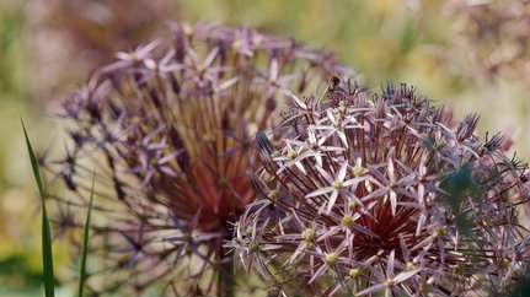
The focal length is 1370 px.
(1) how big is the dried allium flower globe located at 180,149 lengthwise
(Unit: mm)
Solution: 195
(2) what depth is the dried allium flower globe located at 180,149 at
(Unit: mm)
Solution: 864
